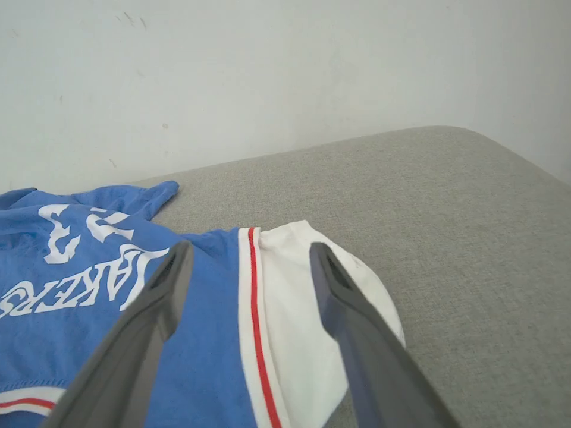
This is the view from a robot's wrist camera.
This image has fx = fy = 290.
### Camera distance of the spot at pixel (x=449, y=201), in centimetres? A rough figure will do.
30 centimetres

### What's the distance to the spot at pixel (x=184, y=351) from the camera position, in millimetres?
195 millimetres

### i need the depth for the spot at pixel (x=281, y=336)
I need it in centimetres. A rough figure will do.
20 centimetres

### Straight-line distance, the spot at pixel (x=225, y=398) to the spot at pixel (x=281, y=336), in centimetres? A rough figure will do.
5 centimetres

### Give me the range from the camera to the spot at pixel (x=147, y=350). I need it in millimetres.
67 millimetres

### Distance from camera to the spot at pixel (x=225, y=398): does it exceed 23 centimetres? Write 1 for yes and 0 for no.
0

